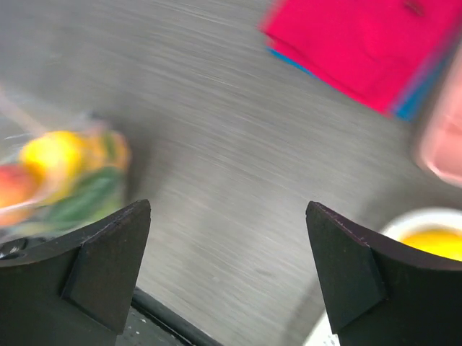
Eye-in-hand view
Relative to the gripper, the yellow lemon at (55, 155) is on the left.
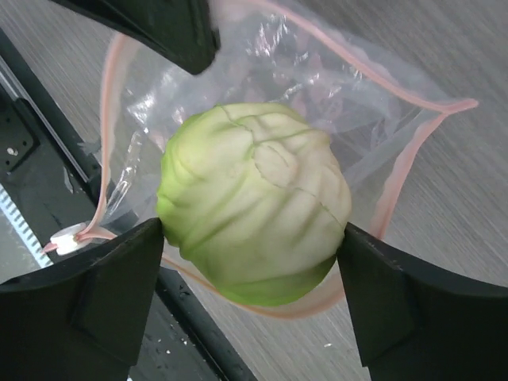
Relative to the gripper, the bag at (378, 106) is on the right.
